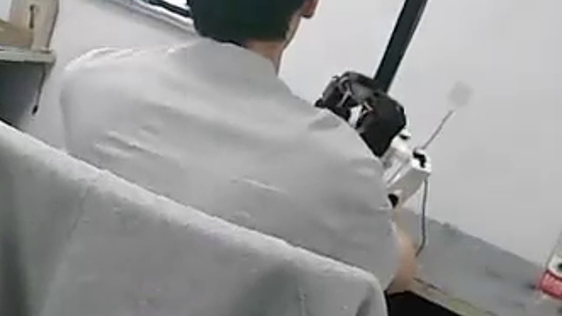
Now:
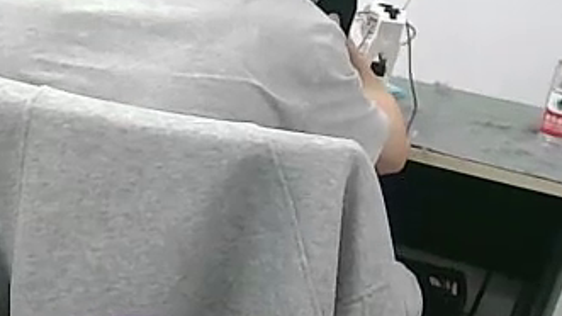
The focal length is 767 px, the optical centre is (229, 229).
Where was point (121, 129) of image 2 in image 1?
[165, 221]
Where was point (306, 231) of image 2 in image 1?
out of view
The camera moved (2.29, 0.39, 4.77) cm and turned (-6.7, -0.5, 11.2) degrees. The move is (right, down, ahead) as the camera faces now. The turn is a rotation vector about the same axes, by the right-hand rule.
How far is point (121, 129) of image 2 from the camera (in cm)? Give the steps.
Match in image 1: (165, 221)
Lens distortion: small
Without the rotation = (165, 221) rotated by (6.7, 0.5, -11.2) degrees = (162, 143)
Parallax in x = 162 − 121 = 41 px
Pixels from centre = 162 − 229 = -67 px
Depth = (focal length × move right − pixels from centre × move ahead) ÷ parallax = (767 × 2.29 − (-67) × 4.77) ÷ 41 = (1756.43 − (-319.59)) ÷ 41 = 2076.02 ÷ 41 = 50.6 cm
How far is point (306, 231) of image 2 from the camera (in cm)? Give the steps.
Match in image 1: out of view, so can't triangulate
Depth ≈ 51.0 cm
